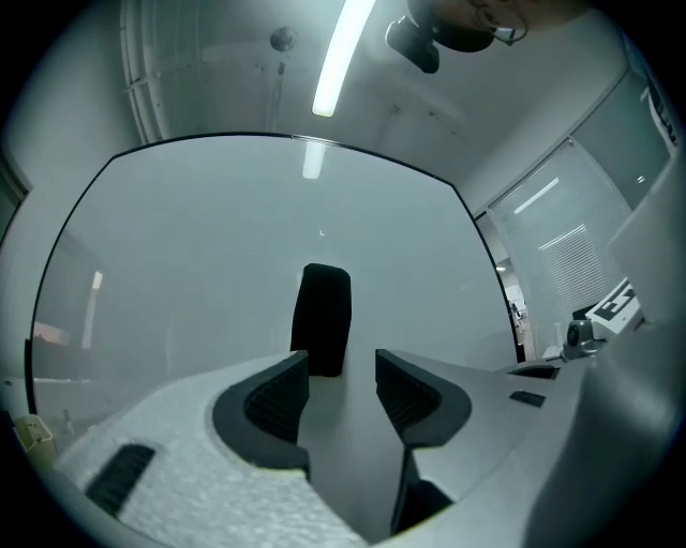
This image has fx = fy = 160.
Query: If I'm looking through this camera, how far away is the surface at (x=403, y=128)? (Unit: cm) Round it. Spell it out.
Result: One hundred fifty-seven centimetres.
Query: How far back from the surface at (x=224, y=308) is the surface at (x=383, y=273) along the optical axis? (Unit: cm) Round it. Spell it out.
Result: Eight centimetres.
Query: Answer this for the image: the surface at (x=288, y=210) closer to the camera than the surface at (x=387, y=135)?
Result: Yes.
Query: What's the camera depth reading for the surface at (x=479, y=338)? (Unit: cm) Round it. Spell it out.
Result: Twenty-five centimetres.
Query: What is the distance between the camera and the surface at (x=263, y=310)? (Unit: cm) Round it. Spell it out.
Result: Sixteen centimetres.
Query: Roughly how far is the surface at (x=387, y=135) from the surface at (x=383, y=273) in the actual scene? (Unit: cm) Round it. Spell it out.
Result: Two hundred thirty-three centimetres.
